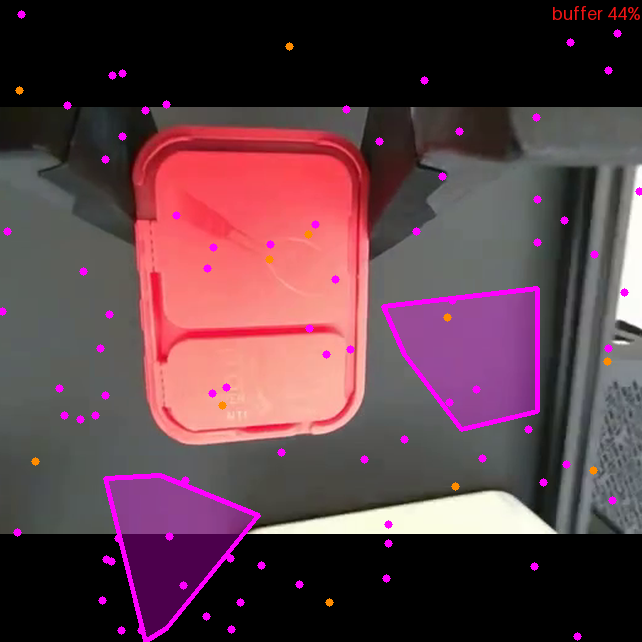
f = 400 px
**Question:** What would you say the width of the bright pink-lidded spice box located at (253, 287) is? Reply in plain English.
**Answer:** I'd say 2 in.

